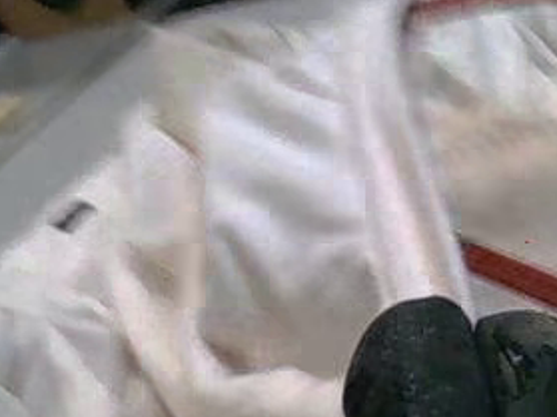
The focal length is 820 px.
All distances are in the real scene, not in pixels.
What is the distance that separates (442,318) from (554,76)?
0.29m

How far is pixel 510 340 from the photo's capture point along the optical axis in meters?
0.08

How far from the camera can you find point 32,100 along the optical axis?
858 millimetres

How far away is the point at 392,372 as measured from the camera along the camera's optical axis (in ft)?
0.24

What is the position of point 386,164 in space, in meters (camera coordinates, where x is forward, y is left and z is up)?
(0.133, -0.018, 0.007)

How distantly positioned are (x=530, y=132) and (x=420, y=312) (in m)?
0.23

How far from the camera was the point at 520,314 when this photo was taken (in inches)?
3.55

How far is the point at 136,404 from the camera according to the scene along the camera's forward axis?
0.24 m

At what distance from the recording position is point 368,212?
130 mm

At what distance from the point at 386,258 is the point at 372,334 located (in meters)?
0.03

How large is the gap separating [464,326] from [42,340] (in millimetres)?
197

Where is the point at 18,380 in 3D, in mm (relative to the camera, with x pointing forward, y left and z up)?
(251, 77, -52)

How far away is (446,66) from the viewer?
341mm

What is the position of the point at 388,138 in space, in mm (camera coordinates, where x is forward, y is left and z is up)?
(138, -19, 12)

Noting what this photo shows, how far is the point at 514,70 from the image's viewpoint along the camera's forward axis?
1.113 feet

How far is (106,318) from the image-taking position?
254 millimetres
